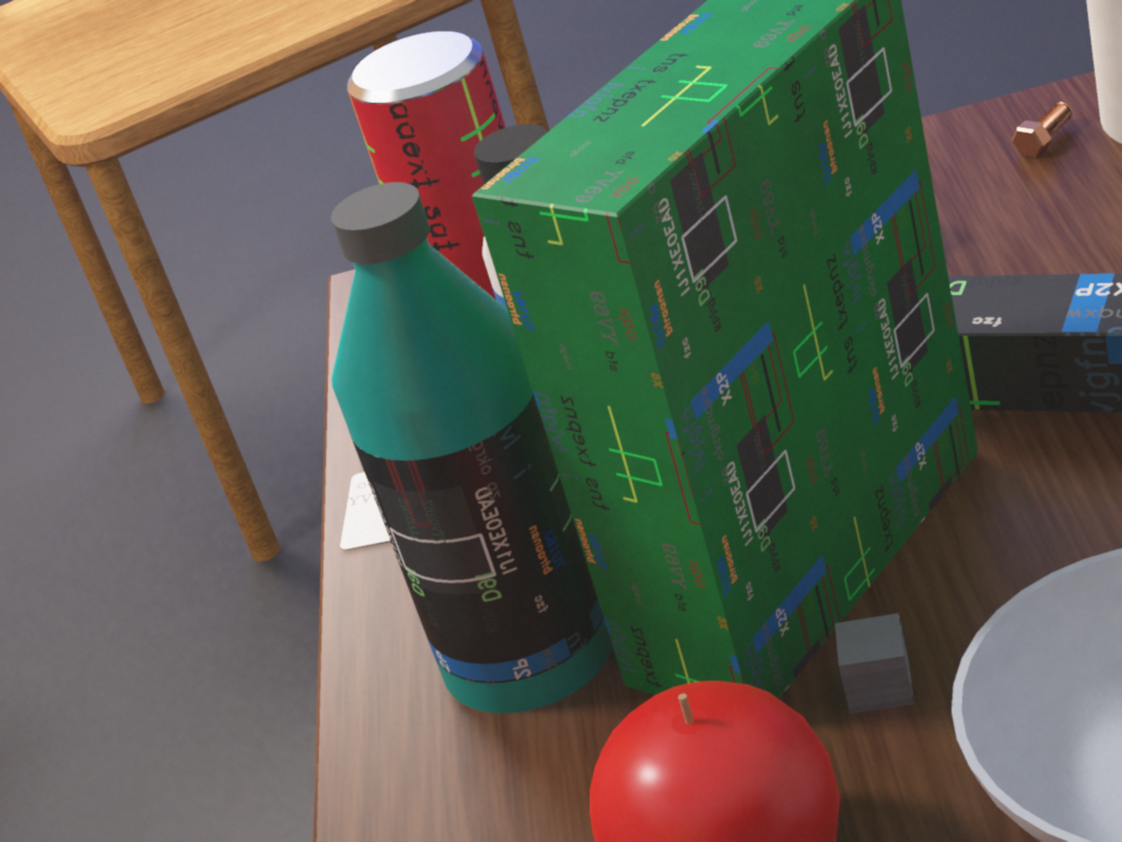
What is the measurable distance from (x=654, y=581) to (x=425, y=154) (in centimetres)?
32.2

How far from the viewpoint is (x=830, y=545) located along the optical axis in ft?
2.368

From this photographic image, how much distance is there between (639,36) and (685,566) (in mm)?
2121

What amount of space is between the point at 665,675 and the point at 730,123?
0.204 m

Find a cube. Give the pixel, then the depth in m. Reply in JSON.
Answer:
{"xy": [873, 663], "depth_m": 0.685}

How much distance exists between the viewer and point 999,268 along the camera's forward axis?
905 millimetres

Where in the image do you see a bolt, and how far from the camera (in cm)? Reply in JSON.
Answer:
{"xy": [1040, 131], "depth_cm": 96.9}

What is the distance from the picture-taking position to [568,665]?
73.7 cm

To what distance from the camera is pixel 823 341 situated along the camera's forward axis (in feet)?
2.275

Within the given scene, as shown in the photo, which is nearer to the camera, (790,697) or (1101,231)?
(790,697)

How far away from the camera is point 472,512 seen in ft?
2.270

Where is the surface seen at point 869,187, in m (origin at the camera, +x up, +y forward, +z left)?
(0.080, 0.699, -0.106)

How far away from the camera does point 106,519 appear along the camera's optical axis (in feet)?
6.770

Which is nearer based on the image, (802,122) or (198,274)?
(802,122)

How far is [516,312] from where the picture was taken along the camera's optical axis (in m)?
0.648

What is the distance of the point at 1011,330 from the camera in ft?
2.611

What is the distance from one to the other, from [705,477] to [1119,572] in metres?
0.145

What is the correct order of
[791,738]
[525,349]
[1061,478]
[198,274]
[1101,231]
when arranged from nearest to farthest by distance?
[791,738] → [525,349] → [1061,478] → [1101,231] → [198,274]

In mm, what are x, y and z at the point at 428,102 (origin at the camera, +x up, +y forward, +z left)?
(145, 926, 60)
